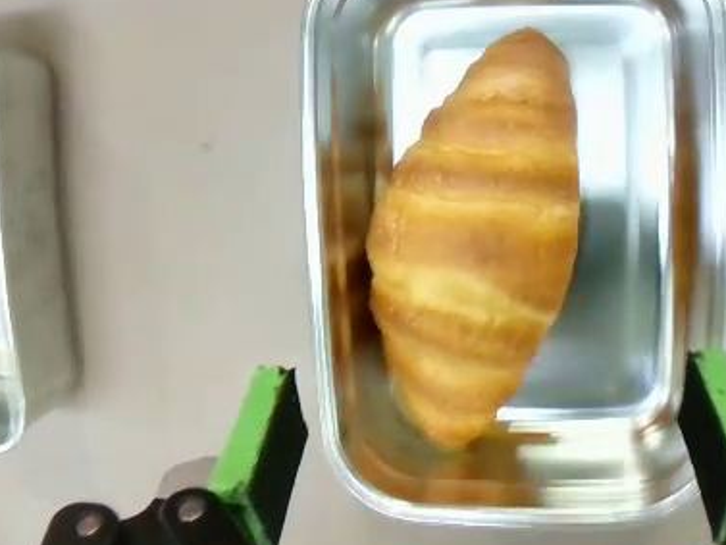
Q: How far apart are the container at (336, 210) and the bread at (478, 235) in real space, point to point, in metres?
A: Roughly 0.046 m in a straight line.
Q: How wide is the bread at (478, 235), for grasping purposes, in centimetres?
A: That'd be about 6.7 cm.
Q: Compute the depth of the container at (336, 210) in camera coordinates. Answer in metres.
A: Roughly 0.215 m from the viewpoint.
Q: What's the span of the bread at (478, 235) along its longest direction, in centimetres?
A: 13.1 cm end to end.
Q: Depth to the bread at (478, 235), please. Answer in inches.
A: 8.1 in or so.
